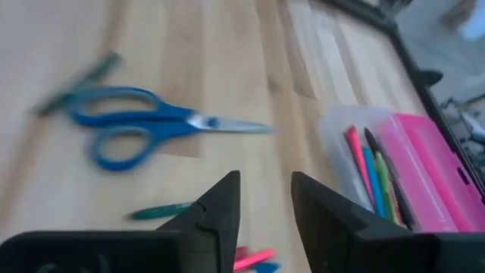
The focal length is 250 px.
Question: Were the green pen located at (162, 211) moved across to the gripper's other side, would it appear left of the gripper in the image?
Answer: no

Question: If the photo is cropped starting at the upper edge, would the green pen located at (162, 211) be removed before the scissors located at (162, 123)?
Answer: no

